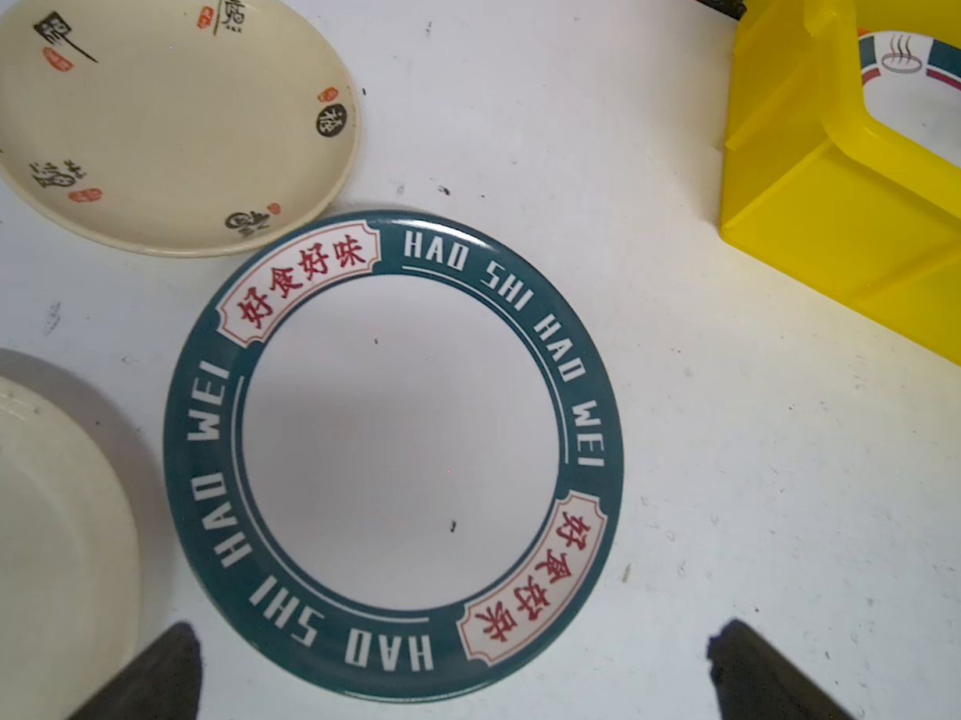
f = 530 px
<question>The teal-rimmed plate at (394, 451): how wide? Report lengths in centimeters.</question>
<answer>My estimate is 17.9 centimeters.</answer>
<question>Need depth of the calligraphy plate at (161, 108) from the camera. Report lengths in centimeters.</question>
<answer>That's 24.0 centimeters.</answer>
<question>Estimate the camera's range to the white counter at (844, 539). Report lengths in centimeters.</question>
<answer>About 27.0 centimeters from the camera.</answer>
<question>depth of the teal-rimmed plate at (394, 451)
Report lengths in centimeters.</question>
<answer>I'd estimate 21.8 centimeters.</answer>
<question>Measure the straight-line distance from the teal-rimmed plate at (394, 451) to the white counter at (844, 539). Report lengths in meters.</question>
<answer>Straight line: 0.236 meters.</answer>
